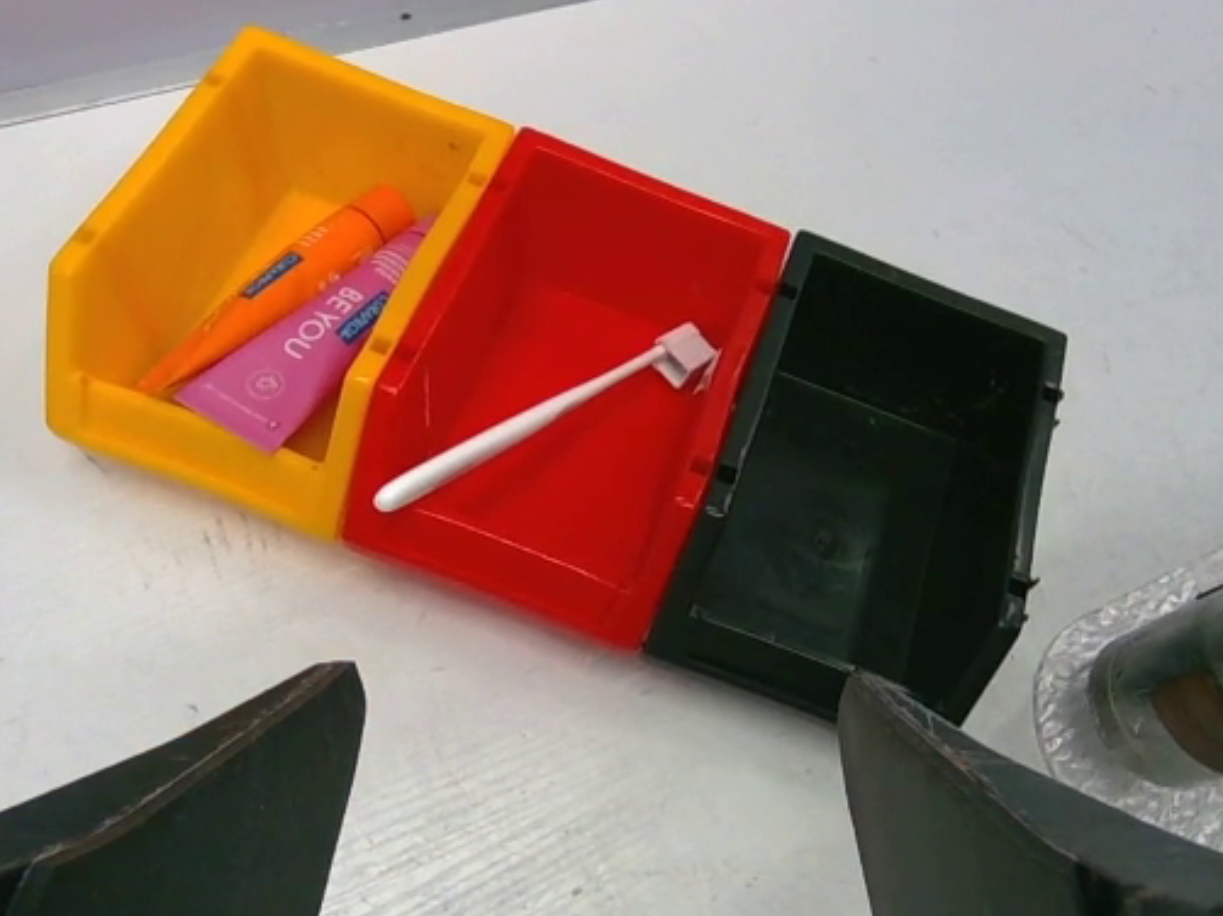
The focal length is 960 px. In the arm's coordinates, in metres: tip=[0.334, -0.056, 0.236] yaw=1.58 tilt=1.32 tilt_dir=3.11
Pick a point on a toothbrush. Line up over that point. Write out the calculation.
Toothbrush: at (685, 359)
Where the gripper would land: (529, 885)
Error right in the image ≈ 0.057 m
Error up in the image ≈ 0.227 m
Image right, in the arm's axes = (cos(yaw), sin(yaw)) = (cos(1.58), sin(1.58)) = (-0.009, 1.000)
Image up, in the arm's axes = (-sin(yaw), cos(yaw)) = (-1.000, -0.009)
Move = error right * image right + error up * image up = 0.057 * (-0.009, 1.000) + 0.227 * (-1.000, -0.009) = (-0.228, 0.055) m
New position = tip + move = (0.334, -0.056) + (-0.228, 0.055) = (0.106, -0.001) m
Length of the move = sqrt((-0.228)^2 + 0.055^2) = 0.235 m
Already lined up (within 0.02 m)? 0.235 >= 0.02, so no
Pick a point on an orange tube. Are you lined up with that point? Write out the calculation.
Orange tube: at (354, 232)
Where the gripper would land: (529, 885)
Error right in the image ≈ -0.093 m
Error up in the image ≈ 0.264 m
Image right, in the arm's axes = (cos(yaw), sin(yaw)) = (cos(1.58), sin(1.58)) = (-0.009, 1.000)
Image up, in the arm's axes = (-sin(yaw), cos(yaw)) = (-1.000, -0.009)
Move = error right * image right + error up * image up = -0.093 * (-0.009, 1.000) + 0.264 * (-1.000, -0.009) = (-0.263, -0.095) m
New position = tip + move = (0.334, -0.056) + (-0.263, -0.095) = (0.071, -0.151) m
Length of the move = sqrt((-0.263)^2 + (-0.095)^2) = 0.280 m
Lined up (within 0.02 m)? 0.280 >= 0.02, so no
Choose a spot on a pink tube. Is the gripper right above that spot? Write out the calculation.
Pink tube: at (261, 391)
Where the gripper would land: (529, 885)
Error right in the image ≈ -0.114 m
Error up in the image ≈ 0.172 m
Image right, in the arm's axes = (cos(yaw), sin(yaw)) = (cos(1.58), sin(1.58)) = (-0.009, 1.000)
Image up, in the arm's axes = (-sin(yaw), cos(yaw)) = (-1.000, -0.009)
Move = error right * image right + error up * image up = -0.114 * (-0.009, 1.000) + 0.172 * (-1.000, -0.009) = (-0.171, -0.116) m
New position = tip + move = (0.334, -0.056) + (-0.171, -0.116) = (0.163, -0.172) m
Length of the move = sqrt((-0.171)^2 + (-0.116)^2) = 0.207 m
Lined up (within 0.02 m)? 0.207 >= 0.02, so no
